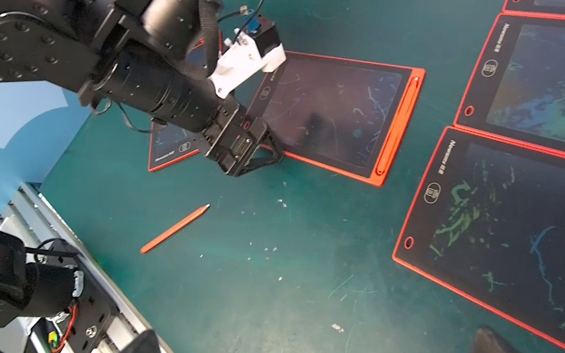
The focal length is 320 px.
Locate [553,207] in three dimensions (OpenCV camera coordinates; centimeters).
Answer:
(23.8, 2.5, 25.8)

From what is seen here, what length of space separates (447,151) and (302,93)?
207 millimetres

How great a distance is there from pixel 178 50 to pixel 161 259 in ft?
0.905

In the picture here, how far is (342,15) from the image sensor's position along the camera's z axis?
460mm

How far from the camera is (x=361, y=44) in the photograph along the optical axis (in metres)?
0.425

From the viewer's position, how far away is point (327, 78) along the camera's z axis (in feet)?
1.406

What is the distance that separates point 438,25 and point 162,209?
1.453 feet

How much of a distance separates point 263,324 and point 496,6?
1.423 ft

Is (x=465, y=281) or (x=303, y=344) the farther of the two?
(x=303, y=344)

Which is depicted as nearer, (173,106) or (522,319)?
(522,319)

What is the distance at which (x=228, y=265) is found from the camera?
1.285 ft

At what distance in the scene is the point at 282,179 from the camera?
1.318ft

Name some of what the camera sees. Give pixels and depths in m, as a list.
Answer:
- stylus [176, 229]: 0.450 m
- docked pen [398, 122]: 0.356 m

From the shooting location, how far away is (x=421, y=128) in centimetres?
34.2

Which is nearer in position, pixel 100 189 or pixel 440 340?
pixel 440 340

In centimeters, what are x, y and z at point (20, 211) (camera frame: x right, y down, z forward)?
(-49.8, 6.2, 64.8)

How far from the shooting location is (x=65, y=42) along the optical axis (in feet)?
0.769

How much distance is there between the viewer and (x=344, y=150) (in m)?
0.376
